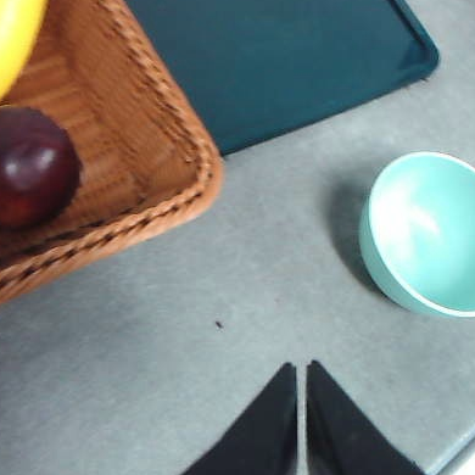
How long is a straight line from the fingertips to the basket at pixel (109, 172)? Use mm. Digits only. 273
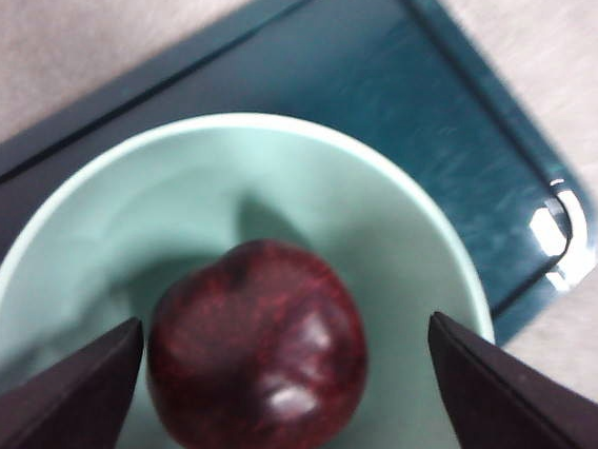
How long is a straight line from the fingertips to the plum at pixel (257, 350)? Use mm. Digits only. 15
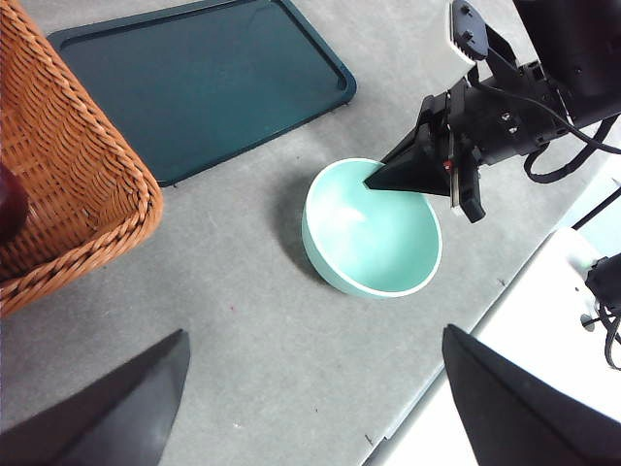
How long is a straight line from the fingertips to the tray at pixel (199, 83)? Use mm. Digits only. 347
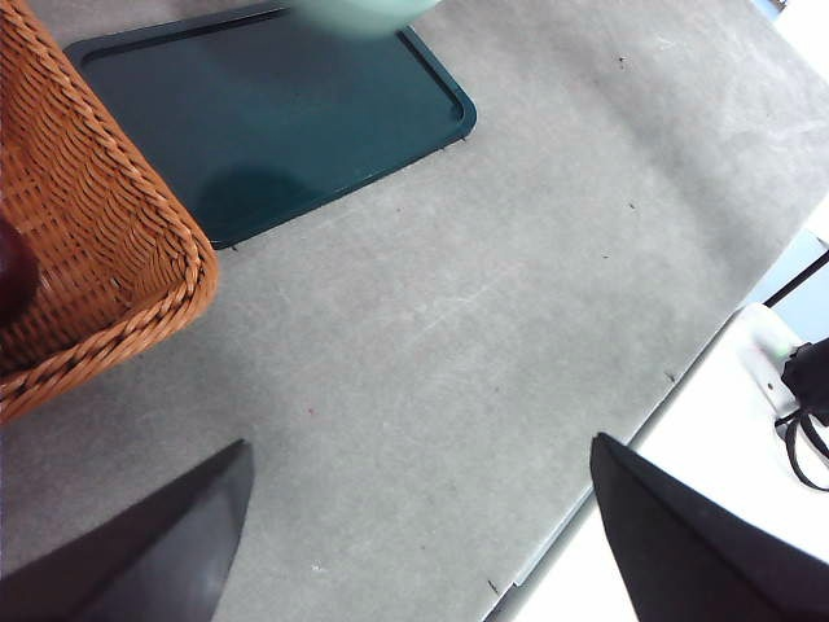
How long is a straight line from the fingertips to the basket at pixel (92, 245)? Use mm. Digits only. 267
